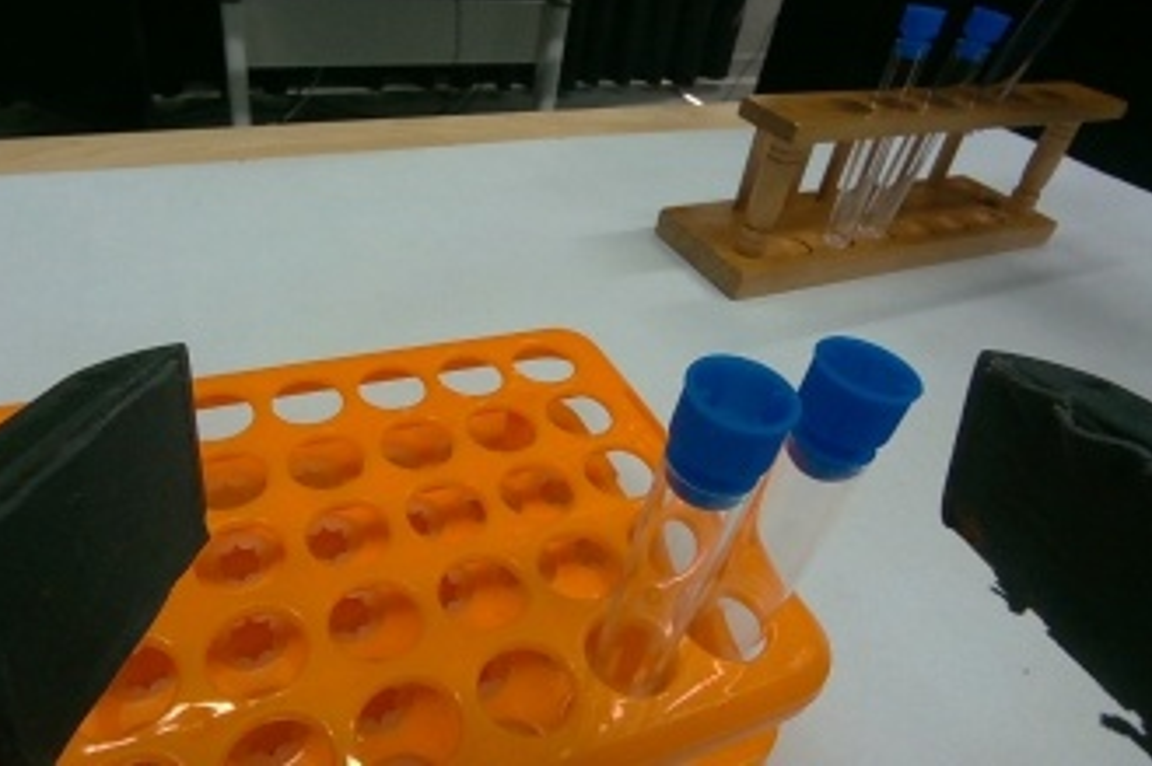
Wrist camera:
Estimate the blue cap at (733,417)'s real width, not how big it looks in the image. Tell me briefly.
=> About 1.4 cm, judging by the image.
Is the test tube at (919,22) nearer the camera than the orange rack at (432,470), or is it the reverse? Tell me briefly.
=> The orange rack, it seems.
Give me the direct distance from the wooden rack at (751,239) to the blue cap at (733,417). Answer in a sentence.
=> The distance is about 26.7 cm.
